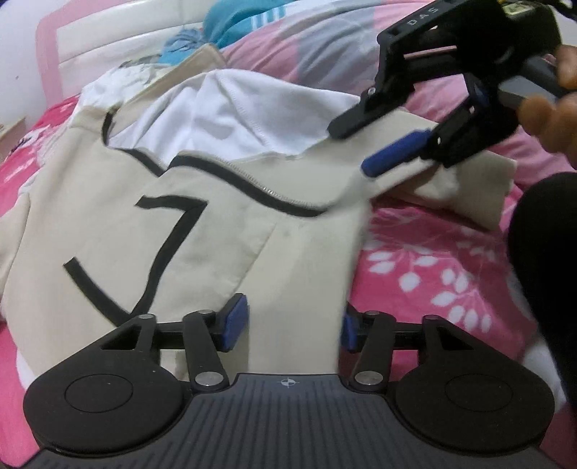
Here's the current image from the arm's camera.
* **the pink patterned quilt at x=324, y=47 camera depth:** 13.7 inches
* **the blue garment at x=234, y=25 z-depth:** 17.2 inches
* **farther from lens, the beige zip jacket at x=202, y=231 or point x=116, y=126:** point x=116, y=126
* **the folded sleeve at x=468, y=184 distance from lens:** 8.3 inches
